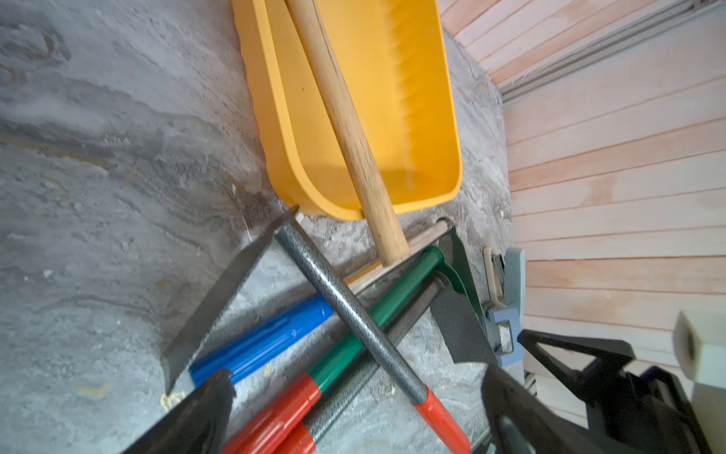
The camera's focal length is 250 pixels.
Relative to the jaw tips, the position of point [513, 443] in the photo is lower.
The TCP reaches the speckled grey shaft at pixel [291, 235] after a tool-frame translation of 48 mm left, 2 mm up and 103 mm forward.
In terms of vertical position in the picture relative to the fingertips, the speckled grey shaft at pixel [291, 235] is further up.
